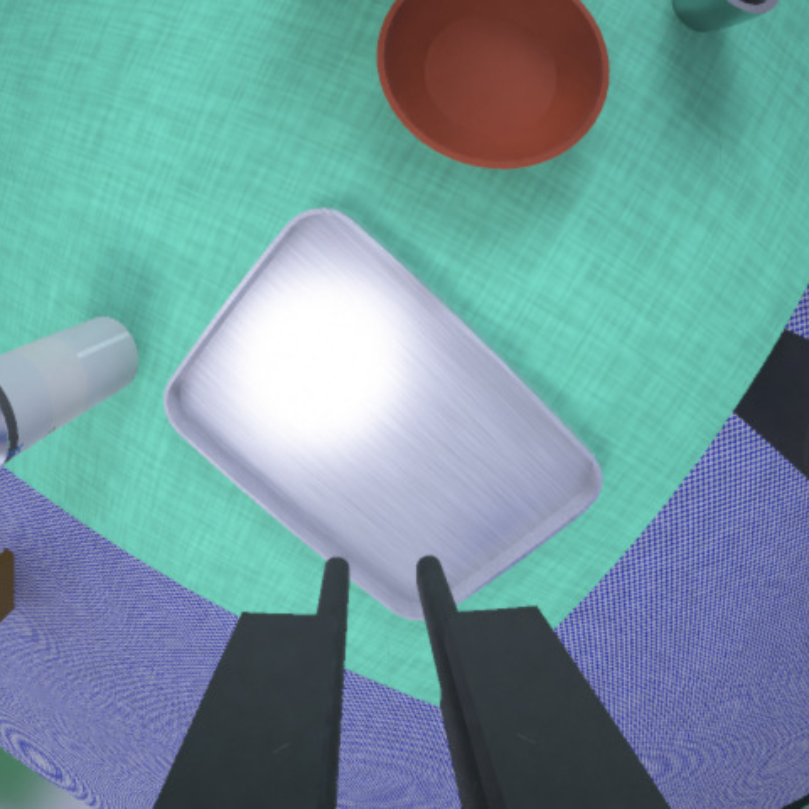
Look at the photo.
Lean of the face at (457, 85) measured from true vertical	90 degrees
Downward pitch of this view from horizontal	69 degrees
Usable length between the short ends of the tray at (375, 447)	234 mm
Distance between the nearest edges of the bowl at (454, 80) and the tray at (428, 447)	55 mm
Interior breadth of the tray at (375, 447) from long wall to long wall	168 mm
